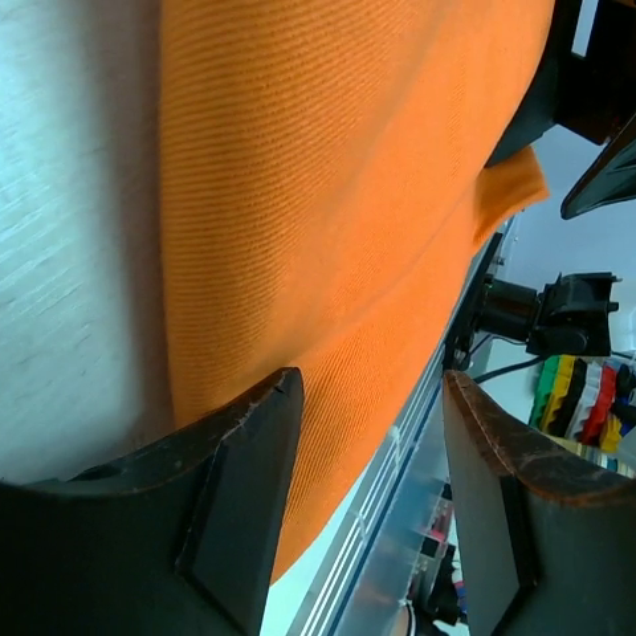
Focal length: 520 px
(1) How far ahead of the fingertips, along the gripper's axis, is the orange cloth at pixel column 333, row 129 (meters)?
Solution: 0.017
